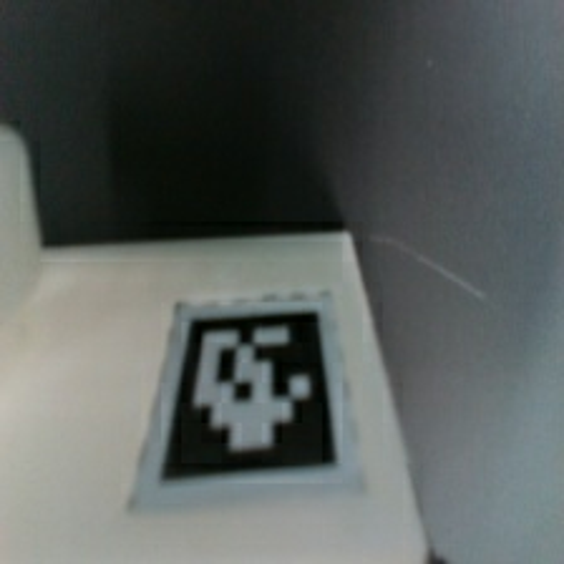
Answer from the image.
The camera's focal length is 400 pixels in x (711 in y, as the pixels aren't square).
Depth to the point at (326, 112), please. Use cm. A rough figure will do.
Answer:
Around 7 cm.
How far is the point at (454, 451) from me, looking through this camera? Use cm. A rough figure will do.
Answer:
9 cm from the camera.
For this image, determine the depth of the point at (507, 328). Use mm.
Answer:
84 mm or so.
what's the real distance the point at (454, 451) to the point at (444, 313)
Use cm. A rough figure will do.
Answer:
Estimated: 2 cm.
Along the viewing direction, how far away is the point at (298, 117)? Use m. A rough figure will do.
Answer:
0.07 m, roughly.
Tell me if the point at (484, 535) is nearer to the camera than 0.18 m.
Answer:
yes
